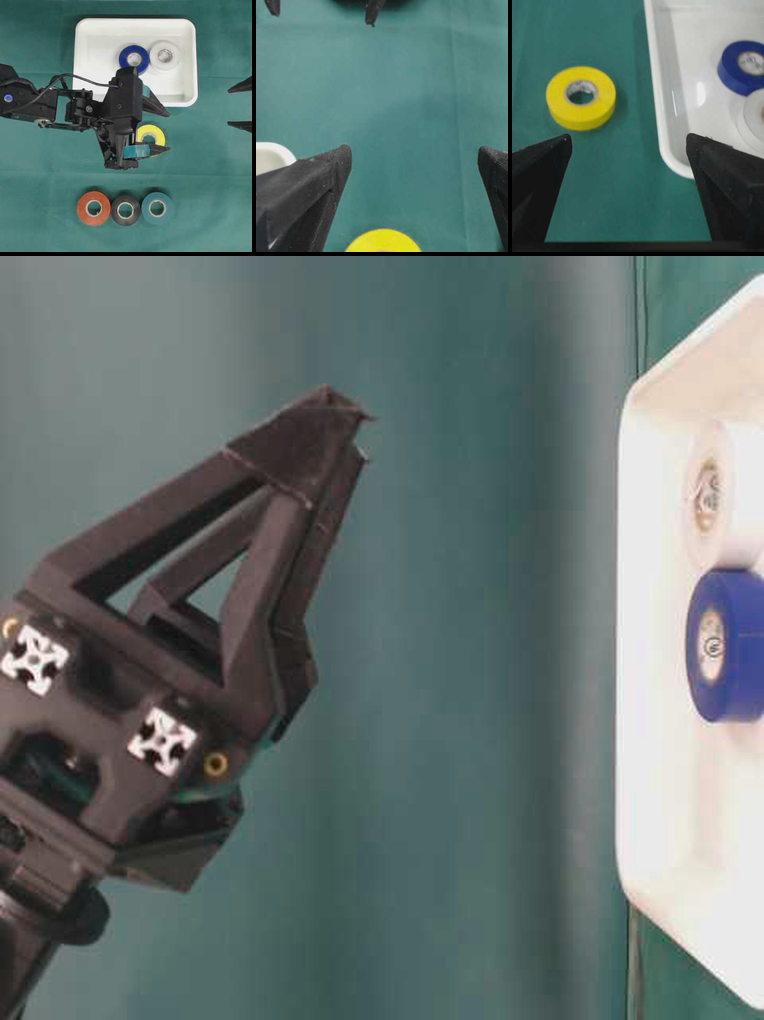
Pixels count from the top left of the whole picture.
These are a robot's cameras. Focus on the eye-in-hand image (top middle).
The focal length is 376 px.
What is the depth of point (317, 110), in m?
0.417
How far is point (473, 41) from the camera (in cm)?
47.1
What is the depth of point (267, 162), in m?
0.355
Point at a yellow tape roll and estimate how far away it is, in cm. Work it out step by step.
Position in the image: (383, 248)
Endpoints: (346, 247), (419, 247)
Span in the image = 419 - 346 = 73 px
Real span ≈ 6.5 cm
Depth = focal length × real span / span in the image = 376 × 6.5 / 73 = 33.5 cm
